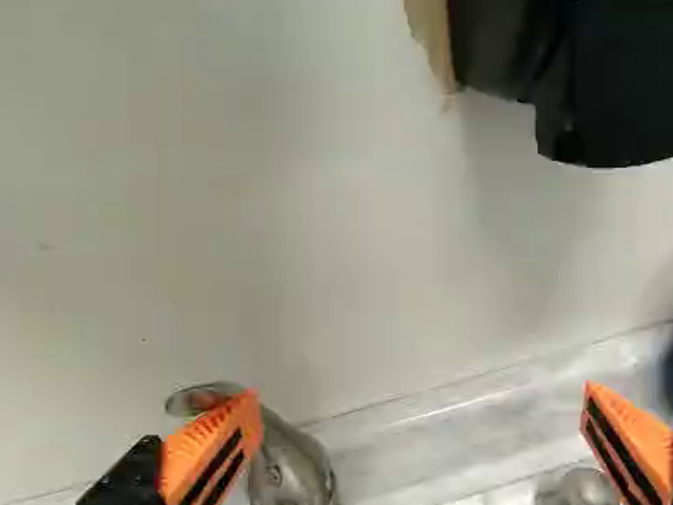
The offset in depth of the point at <471, 247> relative to the point at <52, 23> is 7 centimetres.
The scene depth at the point at <454, 211> is 27 centimetres.
For the point at <394, 108> versus the point at <610, 96>, closer to the camera is the point at <610, 96>.
Between the point at <244, 245> and the point at <201, 475>, the object deeper in the scene is the point at <244, 245>.
A string stretched from the point at <201, 475> to the point at <610, 96> would measure 20 centimetres.
The vector from the point at <52, 23> to the point at <471, 247> has a length of 25 centimetres.
